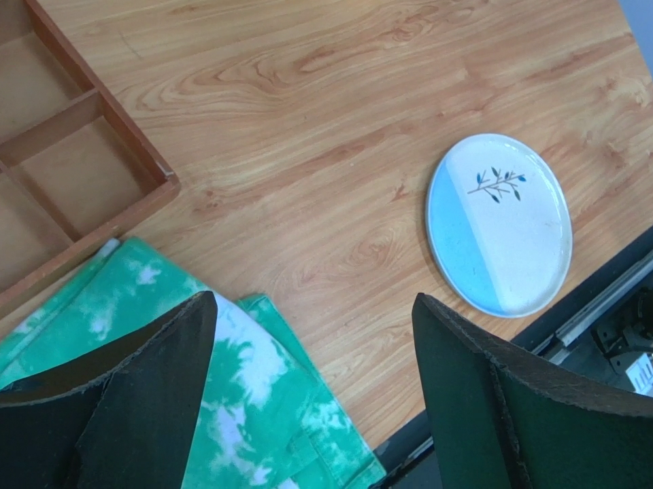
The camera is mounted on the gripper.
Projected onto the approach axis, the distance from the fingertips to the plate at 498,212 comes to 11 inches.
The left/right gap between the gripper fingers and the plate at 498,212 measures 8 inches right.
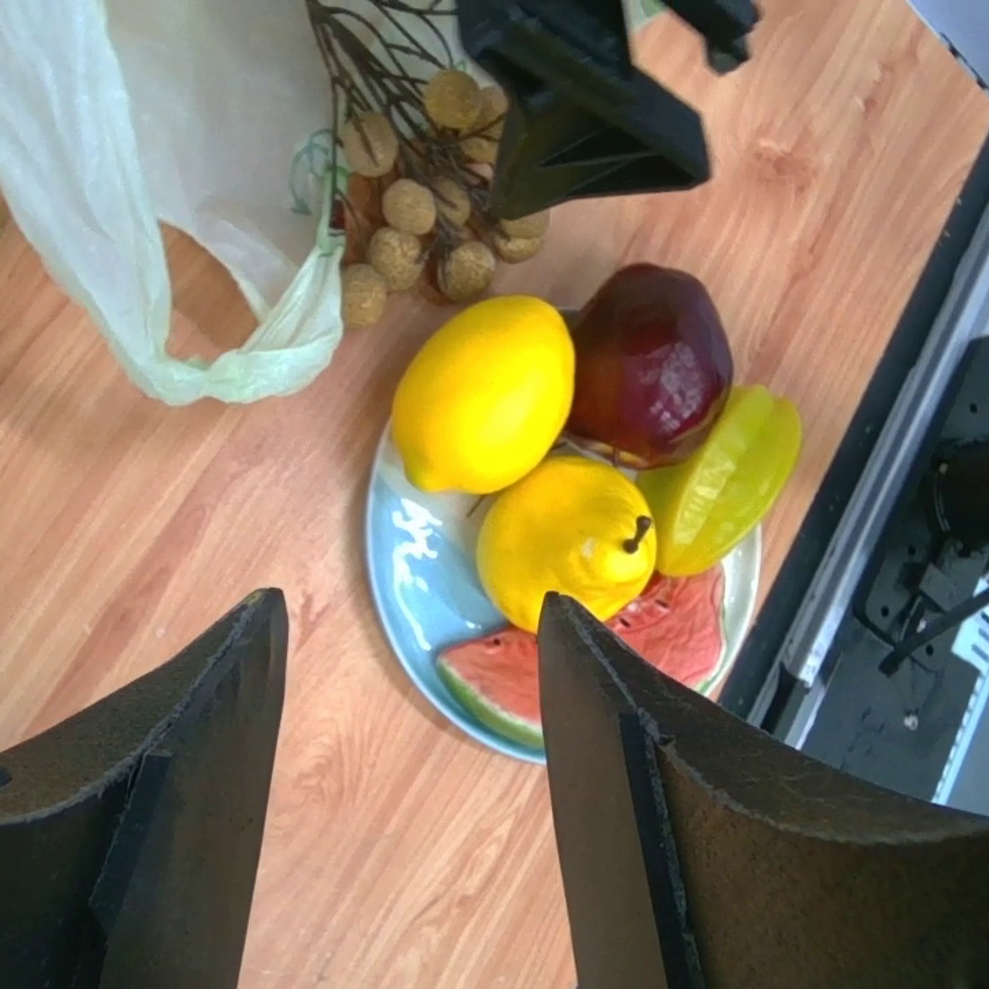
Projected onto the approach axis, the distance from the fingertips to the plate at 437,613 comes to 5 inches.
The left/right gap between the gripper fingers and the brown ball at 364,135 measures 1 inch left.
